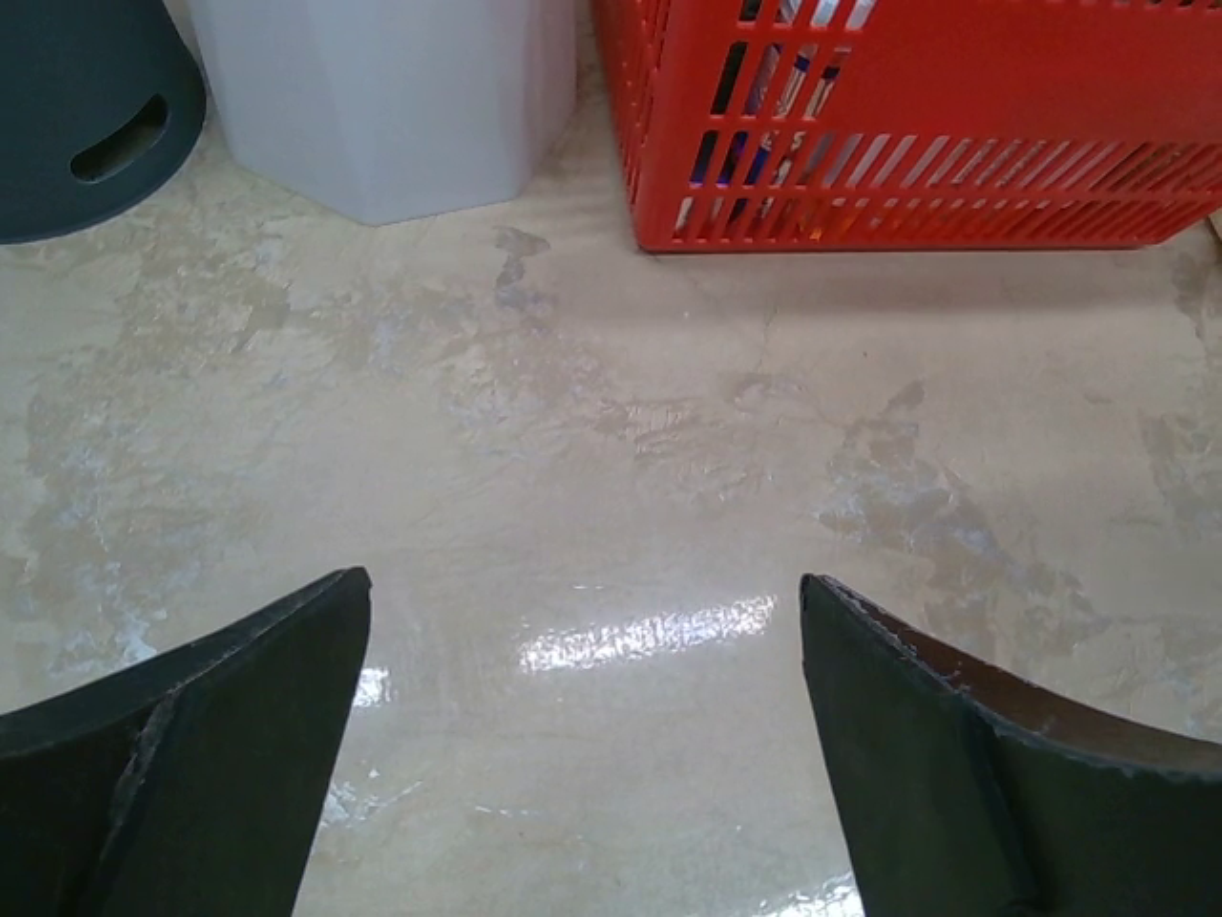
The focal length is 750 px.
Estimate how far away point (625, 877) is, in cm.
31.7
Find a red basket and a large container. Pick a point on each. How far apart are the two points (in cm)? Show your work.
Red basket: pixel (821, 125), depth ≈ 34.5 cm
Large container: pixel (392, 109), depth ≈ 35.9 cm
Difference across the image ≈ 20.5 cm
Depth difference = 35.9 - 34.5 = 1.4 cm
Straight-line distance = sqrt(difference across the image^2 + depth difference^2) = sqrt(20.5^2 + 1.4^2) = 20.5 cm
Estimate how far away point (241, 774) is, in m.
0.10
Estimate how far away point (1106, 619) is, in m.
0.41
